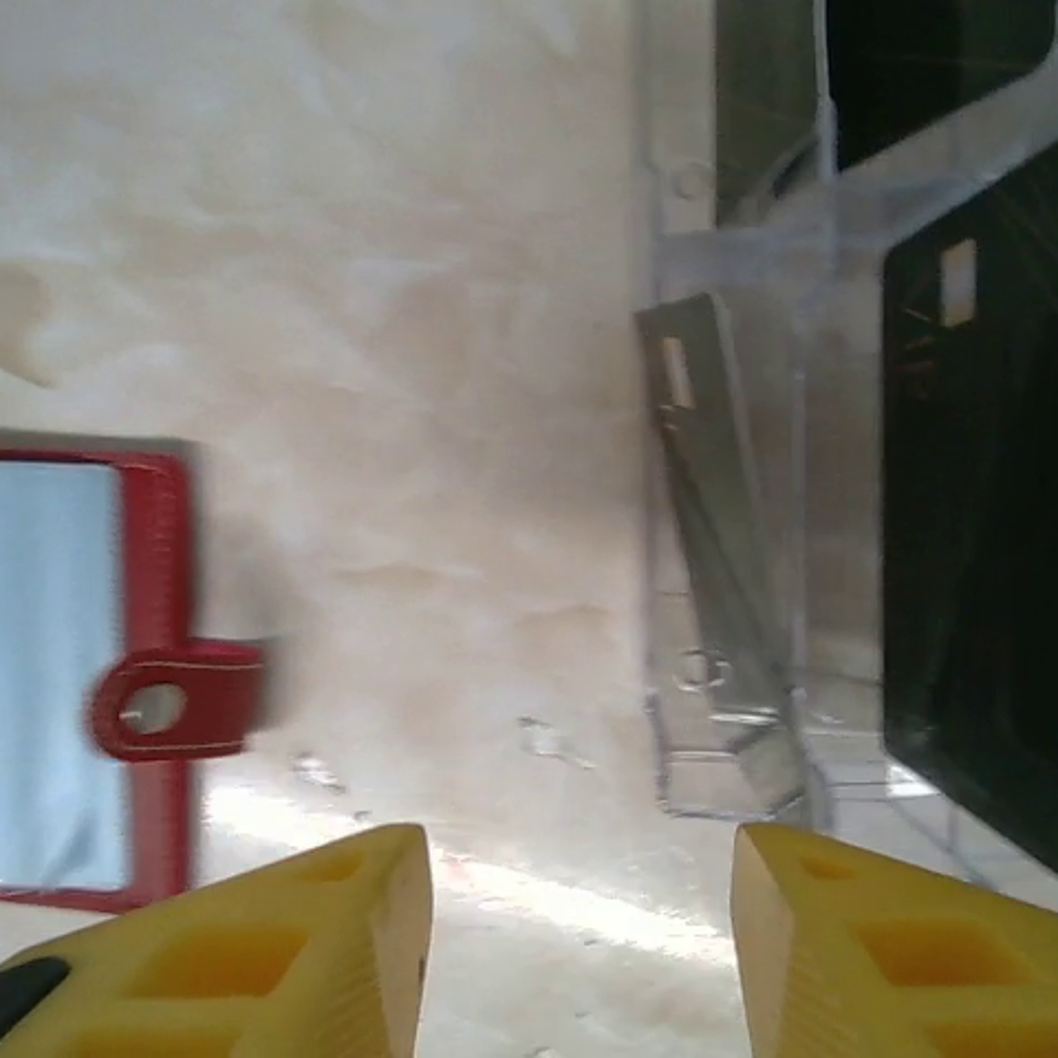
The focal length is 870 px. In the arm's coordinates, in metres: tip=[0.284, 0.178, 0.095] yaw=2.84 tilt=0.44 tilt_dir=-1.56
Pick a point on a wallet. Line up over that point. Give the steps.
Wallet: pixel (49, 704)
Spot straight below the gripper: (639, 692)
Error right in the picture ≈ -0.129 m
Error up in the picture ≈ -0.005 m
Picture right, in the arm's axes = (cos(yaw), sin(yaw)) = (cos(2.84), sin(2.84)) = (-0.955, 0.297)
Picture up, in the arm's axes = (-sin(yaw), cos(yaw)) = (-0.297, -0.955)
Move = error right × picture right + error up × picture up = -0.129 × (-0.955, 0.297) + (-0.005) × (-0.297, -0.955) = (0.125, -0.034) m
Goal = tip + move = (0.284, 0.178) + (0.125, -0.034) = (0.409, 0.144) m
Length of the move = √(0.125² + (-0.034)²) = 0.130 m
Lined up already (within 0.02 m)? 0.130 ≥ 0.02, so no
